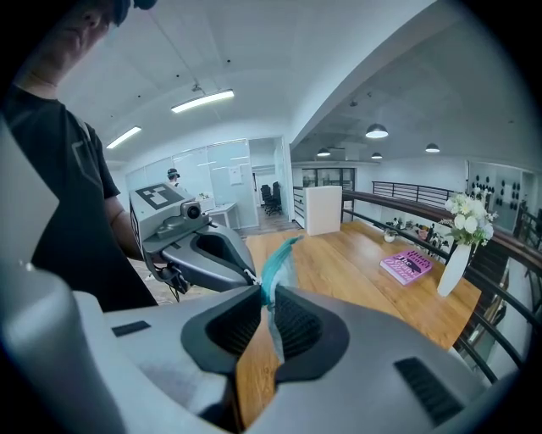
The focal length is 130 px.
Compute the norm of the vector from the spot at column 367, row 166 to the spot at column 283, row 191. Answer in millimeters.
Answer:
Straight line: 4959 mm.
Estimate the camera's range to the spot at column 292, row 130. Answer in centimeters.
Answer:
Somewhere near 262 cm.
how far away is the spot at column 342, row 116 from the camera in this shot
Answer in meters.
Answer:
Somewhere near 3.00 m.
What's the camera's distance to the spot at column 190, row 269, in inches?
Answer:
Roughly 4 in from the viewpoint.
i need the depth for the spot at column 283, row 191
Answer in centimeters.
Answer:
It's about 391 cm away.
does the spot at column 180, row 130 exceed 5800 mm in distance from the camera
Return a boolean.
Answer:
False
